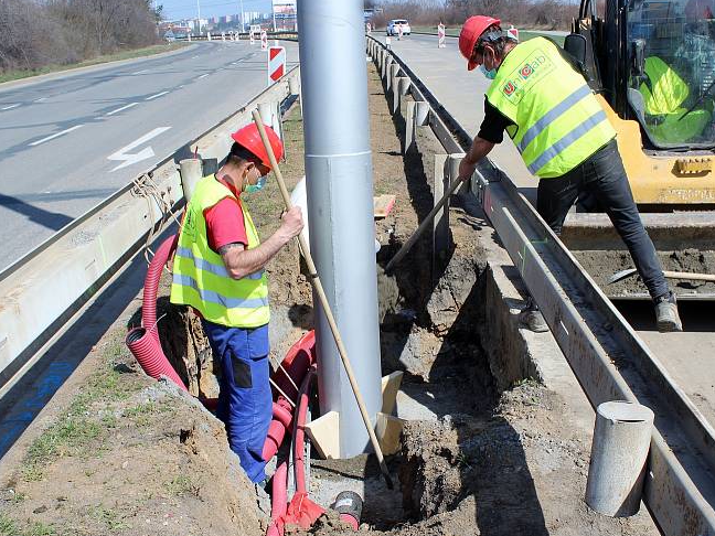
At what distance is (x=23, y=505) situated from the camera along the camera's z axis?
3120mm

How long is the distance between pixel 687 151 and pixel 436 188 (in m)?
2.30

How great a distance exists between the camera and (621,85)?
22.6 ft

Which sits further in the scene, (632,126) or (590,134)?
(632,126)

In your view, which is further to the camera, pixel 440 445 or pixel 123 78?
pixel 123 78

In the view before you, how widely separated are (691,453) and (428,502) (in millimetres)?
1725

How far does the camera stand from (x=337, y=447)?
453 centimetres

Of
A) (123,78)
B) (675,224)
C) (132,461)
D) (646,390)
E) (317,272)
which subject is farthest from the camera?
(123,78)

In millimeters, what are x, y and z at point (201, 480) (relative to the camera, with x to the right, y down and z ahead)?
(-715, 974, 3508)

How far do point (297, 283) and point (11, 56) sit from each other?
43.8 meters

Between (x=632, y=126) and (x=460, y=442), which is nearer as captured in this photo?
(x=460, y=442)

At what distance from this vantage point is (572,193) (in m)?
5.10

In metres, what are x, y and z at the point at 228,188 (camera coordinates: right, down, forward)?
(-0.69, -0.43, 4.08)

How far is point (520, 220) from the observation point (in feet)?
15.5

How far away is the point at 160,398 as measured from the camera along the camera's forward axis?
13.3 feet

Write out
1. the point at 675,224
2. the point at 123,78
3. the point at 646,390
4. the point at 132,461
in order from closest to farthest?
the point at 646,390, the point at 132,461, the point at 675,224, the point at 123,78

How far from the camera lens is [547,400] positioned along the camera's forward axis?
399 cm

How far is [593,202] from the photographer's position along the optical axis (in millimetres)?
6852

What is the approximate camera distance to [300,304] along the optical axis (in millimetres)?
6450

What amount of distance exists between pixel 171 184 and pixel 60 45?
49.6 metres

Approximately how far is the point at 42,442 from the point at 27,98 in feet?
85.1

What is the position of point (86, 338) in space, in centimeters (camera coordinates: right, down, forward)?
(-223, 58, 633)

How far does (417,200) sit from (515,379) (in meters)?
3.95
